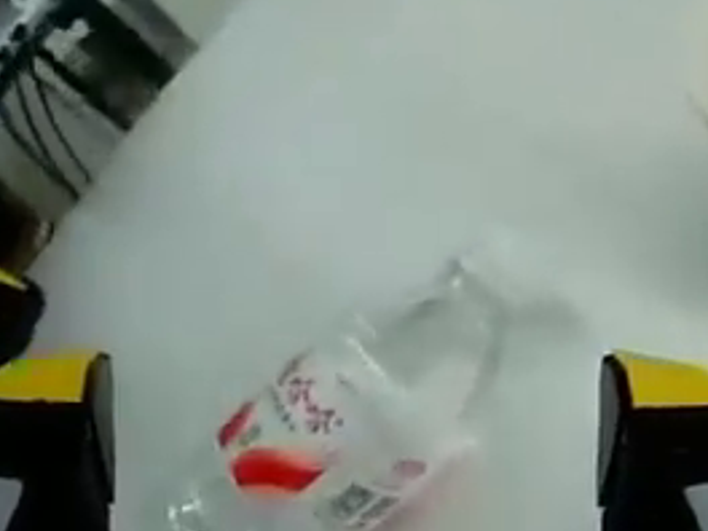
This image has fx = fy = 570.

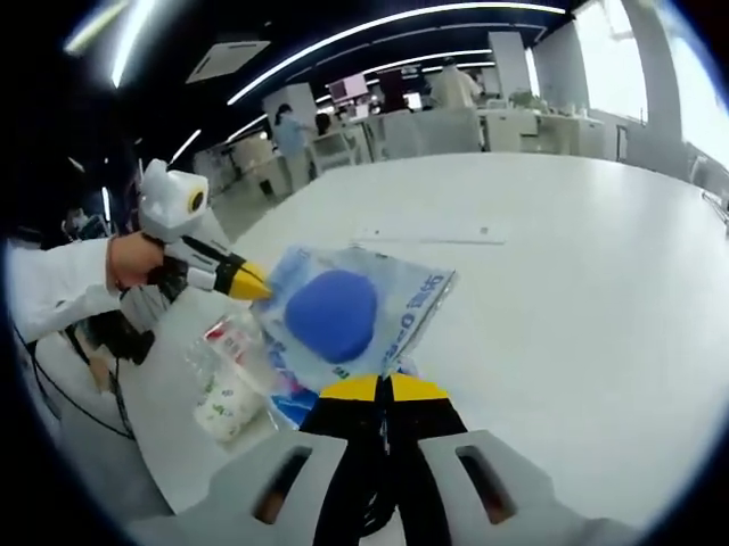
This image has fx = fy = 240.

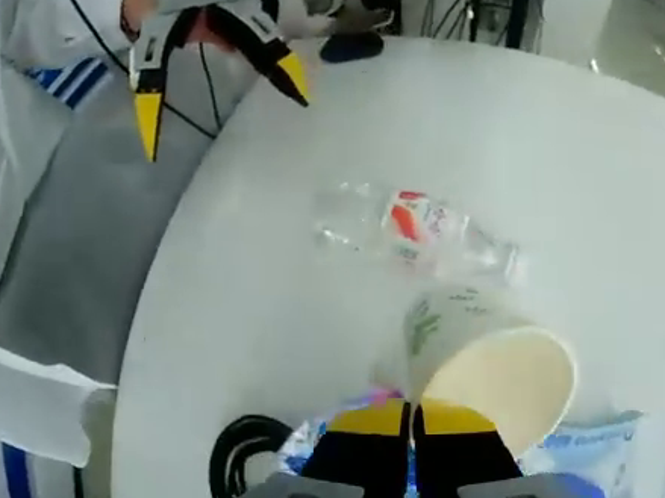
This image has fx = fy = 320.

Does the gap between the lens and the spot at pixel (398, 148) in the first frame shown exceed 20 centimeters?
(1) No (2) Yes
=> (2)
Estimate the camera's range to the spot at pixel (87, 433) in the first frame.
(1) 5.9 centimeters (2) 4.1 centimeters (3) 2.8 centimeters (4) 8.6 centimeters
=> (4)
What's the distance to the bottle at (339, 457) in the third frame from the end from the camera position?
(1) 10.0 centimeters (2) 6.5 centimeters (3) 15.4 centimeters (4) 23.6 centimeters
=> (3)
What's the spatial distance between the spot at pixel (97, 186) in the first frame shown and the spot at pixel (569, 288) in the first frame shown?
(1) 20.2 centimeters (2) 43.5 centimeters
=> (2)
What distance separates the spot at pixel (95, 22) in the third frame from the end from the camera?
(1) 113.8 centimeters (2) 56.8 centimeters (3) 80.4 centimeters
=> (2)
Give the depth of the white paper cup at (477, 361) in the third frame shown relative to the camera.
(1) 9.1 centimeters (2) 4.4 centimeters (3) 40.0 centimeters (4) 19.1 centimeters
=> (1)
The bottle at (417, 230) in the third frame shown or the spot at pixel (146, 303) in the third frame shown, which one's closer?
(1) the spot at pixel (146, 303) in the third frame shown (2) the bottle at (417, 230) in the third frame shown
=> (2)
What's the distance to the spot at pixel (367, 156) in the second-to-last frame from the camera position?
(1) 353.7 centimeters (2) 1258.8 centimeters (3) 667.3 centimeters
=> (1)
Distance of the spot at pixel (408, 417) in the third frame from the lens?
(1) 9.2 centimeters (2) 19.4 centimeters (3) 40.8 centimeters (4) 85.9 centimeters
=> (1)
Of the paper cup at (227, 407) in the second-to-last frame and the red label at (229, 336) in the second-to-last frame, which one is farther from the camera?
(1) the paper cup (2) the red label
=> (2)
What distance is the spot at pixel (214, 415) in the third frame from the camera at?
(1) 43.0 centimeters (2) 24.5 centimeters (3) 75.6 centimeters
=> (2)
